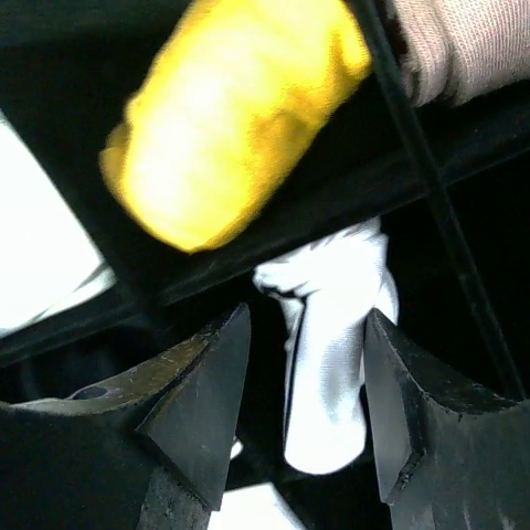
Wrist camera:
Q1. In this frame rotated by 180 degrees, is the white sock at (328,377) to the right or left of the beige roll at (510,38)?
[1] right [2] left
A1. 1

Q2. A vertical line sweeps across the photo from left to right. Which does it reach last, the yellow roll at (235,110) or the white sock at (328,377)?
[1] the yellow roll [2] the white sock
A2. 2

Q3. If this image were rotated a full 360 degrees, on which side of the yellow roll at (235,110) would the beige roll at (510,38) be, right or left?
[1] left [2] right
A3. 2

